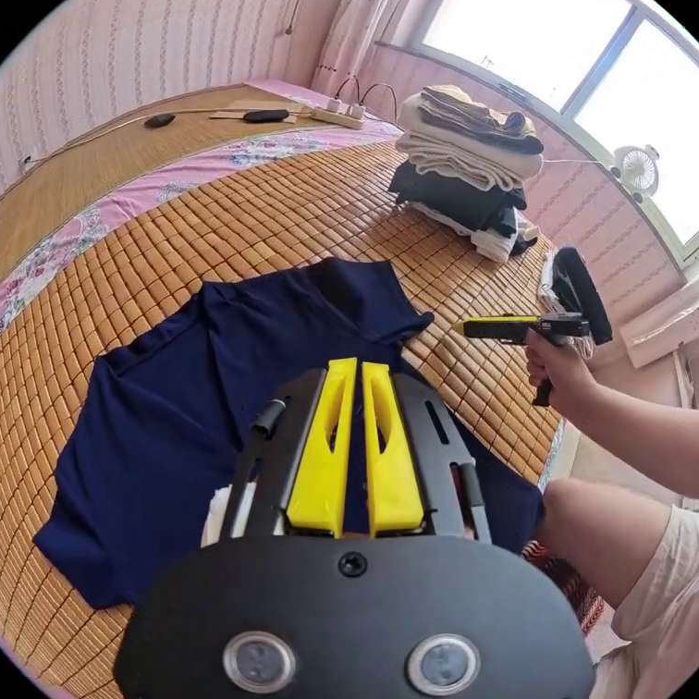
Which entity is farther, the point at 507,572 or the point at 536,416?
the point at 536,416

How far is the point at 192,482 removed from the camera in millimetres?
279

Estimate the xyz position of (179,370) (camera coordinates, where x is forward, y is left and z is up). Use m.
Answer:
(0.334, 0.248, -0.028)

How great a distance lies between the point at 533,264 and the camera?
705mm

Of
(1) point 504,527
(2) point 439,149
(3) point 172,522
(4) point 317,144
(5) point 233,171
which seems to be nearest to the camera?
(3) point 172,522

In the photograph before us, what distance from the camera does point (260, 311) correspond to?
1.324ft

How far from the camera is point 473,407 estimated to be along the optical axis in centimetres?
41.8

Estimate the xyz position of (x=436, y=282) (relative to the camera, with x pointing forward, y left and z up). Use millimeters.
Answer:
(532, -187, 146)

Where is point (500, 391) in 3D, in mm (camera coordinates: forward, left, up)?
(445, -291, -80)

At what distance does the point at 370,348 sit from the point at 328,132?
0.905m

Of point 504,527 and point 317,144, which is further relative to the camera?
point 317,144

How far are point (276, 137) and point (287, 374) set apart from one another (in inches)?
32.88

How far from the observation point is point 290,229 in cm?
50.3

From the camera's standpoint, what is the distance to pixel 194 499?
0.885 ft

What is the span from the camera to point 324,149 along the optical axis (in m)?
0.709

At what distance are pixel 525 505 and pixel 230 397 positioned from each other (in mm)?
530

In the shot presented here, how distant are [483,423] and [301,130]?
1.080m

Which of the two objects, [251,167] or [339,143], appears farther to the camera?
[339,143]

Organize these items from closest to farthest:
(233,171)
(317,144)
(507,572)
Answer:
(507,572), (233,171), (317,144)

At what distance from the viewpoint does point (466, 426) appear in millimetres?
396

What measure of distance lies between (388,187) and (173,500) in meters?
0.855

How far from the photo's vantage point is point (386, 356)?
41.8 centimetres

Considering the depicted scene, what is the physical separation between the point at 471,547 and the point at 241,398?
34.9 centimetres
